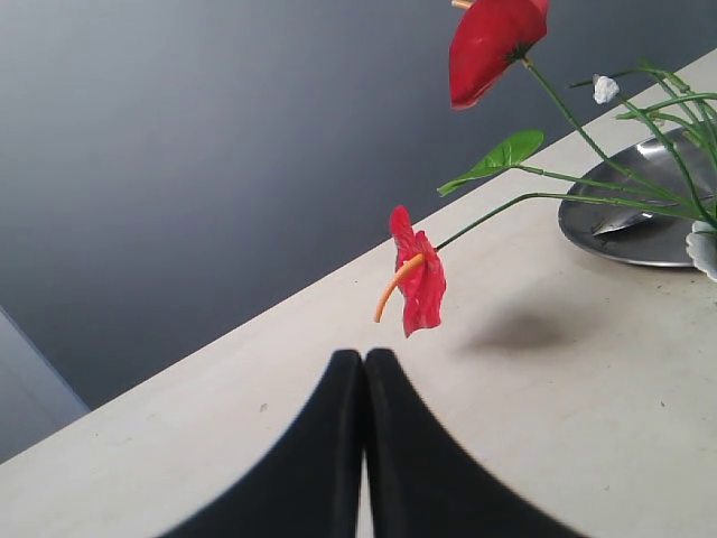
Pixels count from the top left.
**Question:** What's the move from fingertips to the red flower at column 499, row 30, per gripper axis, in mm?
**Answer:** It's 94 millimetres right, 75 millimetres up and 298 millimetres forward.

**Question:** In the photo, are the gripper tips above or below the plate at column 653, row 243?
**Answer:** The gripper tips appear below the plate at column 653, row 243 in the photo.

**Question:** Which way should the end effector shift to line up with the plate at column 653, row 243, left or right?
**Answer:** Right for the plate at column 653, row 243.

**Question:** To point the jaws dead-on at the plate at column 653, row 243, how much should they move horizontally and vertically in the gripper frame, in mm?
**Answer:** The sideways and vertical offset from the gripper's axis to the plate at column 653, row 243 is 253 millimetres right and 95 millimetres down.

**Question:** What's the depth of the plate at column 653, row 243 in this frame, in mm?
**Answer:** Close to 478 millimetres.

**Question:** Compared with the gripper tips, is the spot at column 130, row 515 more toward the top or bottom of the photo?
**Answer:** The spot at column 130, row 515 is nearer the bottom of the photo than the gripper tips.

